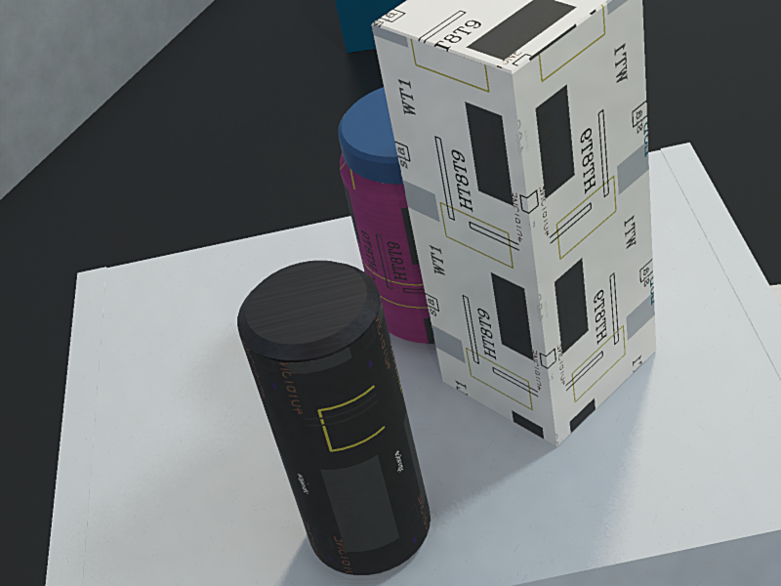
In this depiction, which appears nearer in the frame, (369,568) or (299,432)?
(299,432)

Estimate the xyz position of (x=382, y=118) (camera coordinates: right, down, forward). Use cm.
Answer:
(-0.4, -7.9, 57.0)

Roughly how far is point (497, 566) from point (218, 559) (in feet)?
0.399

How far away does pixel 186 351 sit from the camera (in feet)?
2.127

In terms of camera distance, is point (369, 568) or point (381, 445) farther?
point (369, 568)

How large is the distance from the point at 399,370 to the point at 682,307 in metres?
0.141

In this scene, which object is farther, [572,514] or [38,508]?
[38,508]

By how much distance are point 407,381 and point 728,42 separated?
2.983 meters

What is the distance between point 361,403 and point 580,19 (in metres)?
0.159

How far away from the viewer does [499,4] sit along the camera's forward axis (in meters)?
0.467

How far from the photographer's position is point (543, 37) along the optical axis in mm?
445

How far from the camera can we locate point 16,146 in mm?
3395

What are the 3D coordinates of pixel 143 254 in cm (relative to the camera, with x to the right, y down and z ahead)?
(-60.9, -9.5, 309.1)

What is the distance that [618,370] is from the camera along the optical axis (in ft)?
1.876

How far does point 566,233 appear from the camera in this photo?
49.6 cm

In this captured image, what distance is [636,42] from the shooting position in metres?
0.479

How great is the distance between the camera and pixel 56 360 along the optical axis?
2.846 metres

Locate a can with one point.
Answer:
(337,413)
